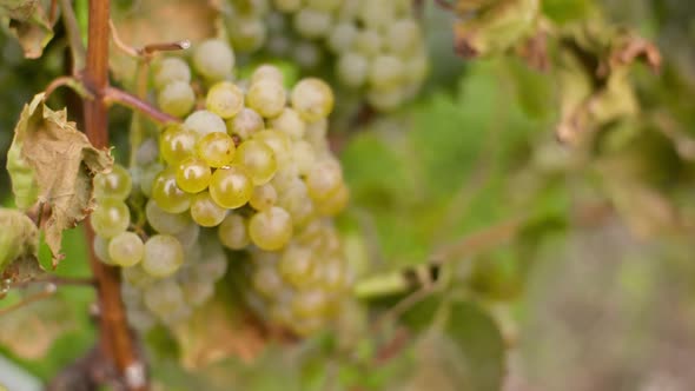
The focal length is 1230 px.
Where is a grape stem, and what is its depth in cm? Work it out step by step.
Location: (137, 105)
Edges: (105, 91), (179, 121)
Apparent size = sqrt((179 - 105)^2 + (121 - 91)^2) = 80 px
Actual size ≈ 2.5 cm
Depth = focal length * actual size / apparent size = 1230 * 2.5 / 80 = 38.4 cm
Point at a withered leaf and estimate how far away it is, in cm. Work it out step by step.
Location: (59, 167)
Edges: (41, 93), (57, 264)
Apparent size = sqrt((57 - 41)^2 + (264 - 93)^2) = 172 px
Actual size ≈ 5.0 cm
Depth = focal length * actual size / apparent size = 1230 * 5.0 / 172 = 35.8 cm
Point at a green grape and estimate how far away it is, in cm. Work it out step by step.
Location: (231, 186)
Edges: (218, 204), (245, 167)
Apparent size = sqrt((245 - 218)^2 + (204 - 167)^2) = 46 px
Actual size ≈ 1.3 cm
Depth = focal length * actual size / apparent size = 1230 * 1.3 / 46 = 34.8 cm
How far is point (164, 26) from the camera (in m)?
0.43
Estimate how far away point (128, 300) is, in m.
0.43
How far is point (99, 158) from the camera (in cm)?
35.8
